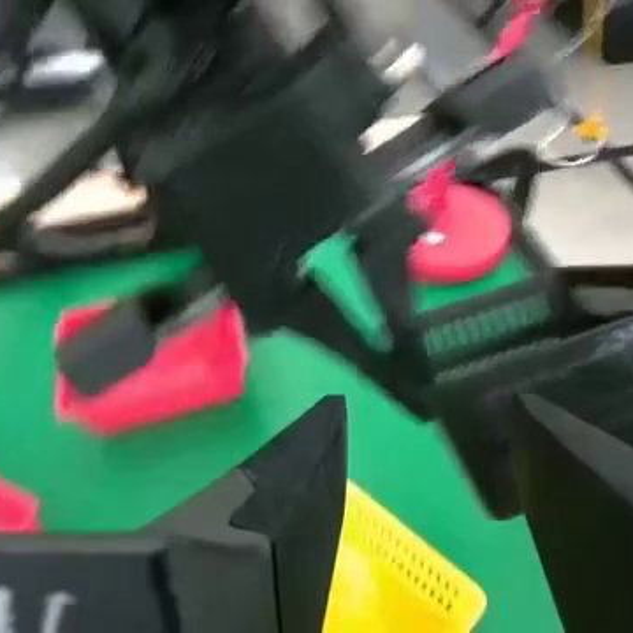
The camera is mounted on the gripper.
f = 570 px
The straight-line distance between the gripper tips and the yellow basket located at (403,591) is 32 centimeters.
